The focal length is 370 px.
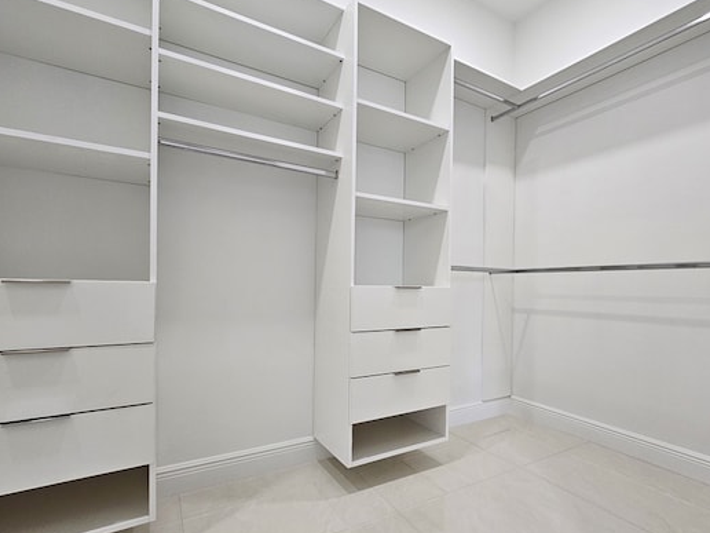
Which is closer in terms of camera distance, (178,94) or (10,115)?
(10,115)

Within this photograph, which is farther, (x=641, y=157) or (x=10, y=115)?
(x=641, y=157)

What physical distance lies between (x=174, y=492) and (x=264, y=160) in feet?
4.73

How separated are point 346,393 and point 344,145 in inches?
41.9

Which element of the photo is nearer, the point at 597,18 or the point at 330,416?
the point at 330,416

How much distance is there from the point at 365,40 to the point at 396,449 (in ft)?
6.29

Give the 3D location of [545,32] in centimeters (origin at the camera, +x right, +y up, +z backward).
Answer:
(121, 146, -235)

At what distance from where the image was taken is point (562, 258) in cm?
225

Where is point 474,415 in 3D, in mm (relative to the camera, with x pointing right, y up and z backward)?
(783, -979, -2311)

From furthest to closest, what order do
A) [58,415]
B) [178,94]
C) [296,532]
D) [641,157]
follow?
1. [641,157]
2. [178,94]
3. [296,532]
4. [58,415]

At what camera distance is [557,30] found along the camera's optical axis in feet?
7.45

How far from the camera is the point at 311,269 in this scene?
6.15ft

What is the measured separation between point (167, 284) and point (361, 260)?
0.92 metres

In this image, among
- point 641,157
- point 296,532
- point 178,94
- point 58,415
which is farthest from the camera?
point 641,157

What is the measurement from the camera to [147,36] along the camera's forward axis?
128 centimetres

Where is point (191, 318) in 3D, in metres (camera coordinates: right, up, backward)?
(-0.70, -0.23, -1.61)

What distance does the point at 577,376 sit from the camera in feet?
6.95

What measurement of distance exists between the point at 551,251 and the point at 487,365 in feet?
2.80

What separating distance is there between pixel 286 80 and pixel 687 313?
2.25 meters

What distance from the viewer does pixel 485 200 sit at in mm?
2439

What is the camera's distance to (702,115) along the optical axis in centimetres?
170

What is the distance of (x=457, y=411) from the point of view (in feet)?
7.36

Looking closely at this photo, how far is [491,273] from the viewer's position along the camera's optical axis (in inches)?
95.3
